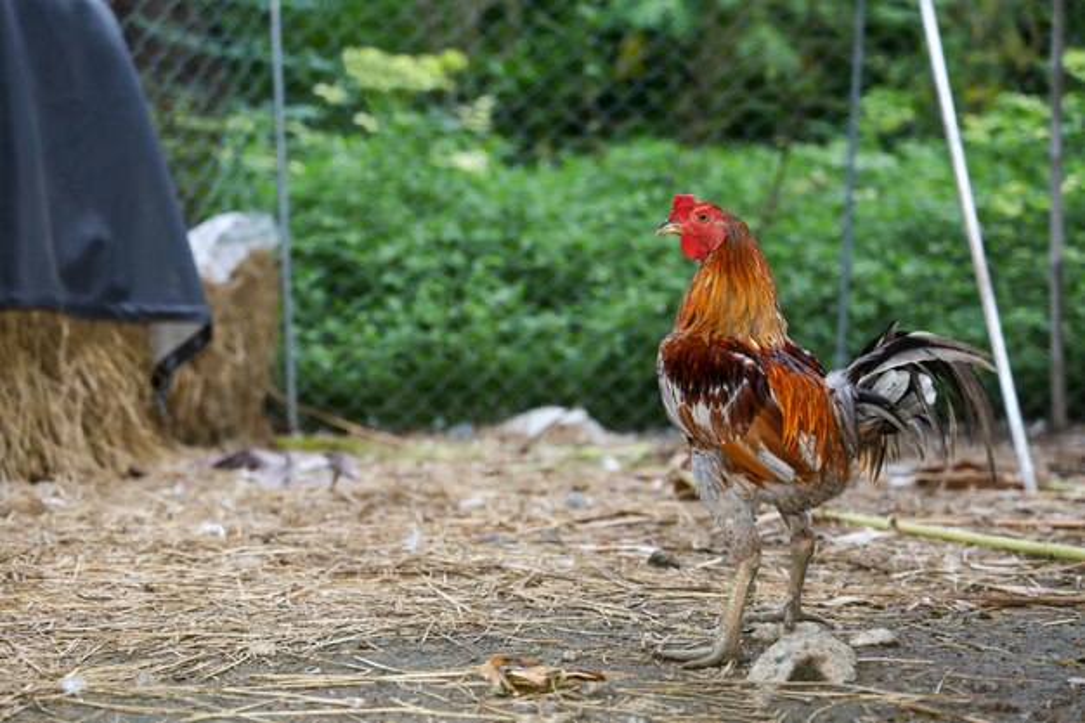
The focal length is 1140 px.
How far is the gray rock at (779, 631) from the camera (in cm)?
243.0
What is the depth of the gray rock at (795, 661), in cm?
212.1
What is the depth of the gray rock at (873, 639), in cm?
234.6
